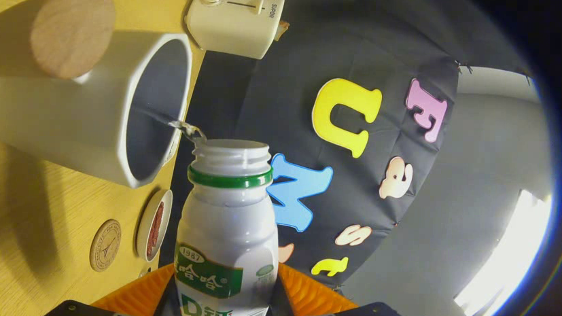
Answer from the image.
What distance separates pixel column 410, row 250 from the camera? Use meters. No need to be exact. 1.23 m.
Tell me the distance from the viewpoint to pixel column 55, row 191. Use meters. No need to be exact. 0.13 m.
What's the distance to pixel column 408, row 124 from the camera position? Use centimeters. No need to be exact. 100 cm.
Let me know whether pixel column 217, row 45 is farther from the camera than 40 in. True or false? False.
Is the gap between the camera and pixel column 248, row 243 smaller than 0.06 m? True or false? False.
